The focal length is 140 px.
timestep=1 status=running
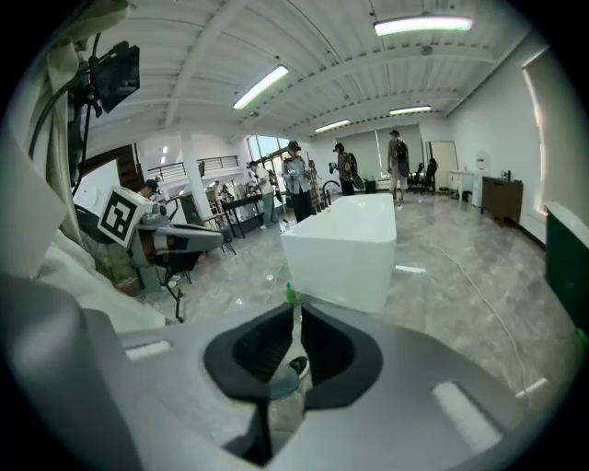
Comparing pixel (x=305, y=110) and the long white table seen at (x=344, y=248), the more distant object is pixel (x=305, y=110).
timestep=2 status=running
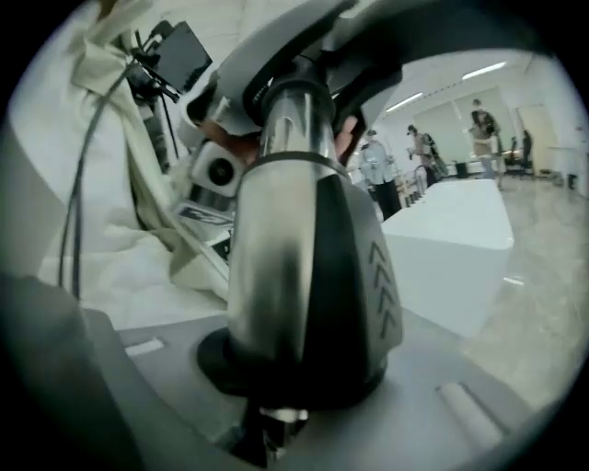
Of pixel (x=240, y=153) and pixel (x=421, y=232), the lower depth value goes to pixel (x=240, y=153).
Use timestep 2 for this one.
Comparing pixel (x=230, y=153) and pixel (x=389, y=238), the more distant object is pixel (x=389, y=238).
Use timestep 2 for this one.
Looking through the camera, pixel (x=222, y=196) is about 8.5cm away.
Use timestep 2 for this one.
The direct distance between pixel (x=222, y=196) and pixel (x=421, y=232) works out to 85.9cm.
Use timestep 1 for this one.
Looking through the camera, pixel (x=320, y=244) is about 86.8cm away.
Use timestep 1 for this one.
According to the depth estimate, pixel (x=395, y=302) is 84.0cm from the camera.
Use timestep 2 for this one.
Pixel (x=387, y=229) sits 77.8cm from the camera.
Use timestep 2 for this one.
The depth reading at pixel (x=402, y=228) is 70.5cm.
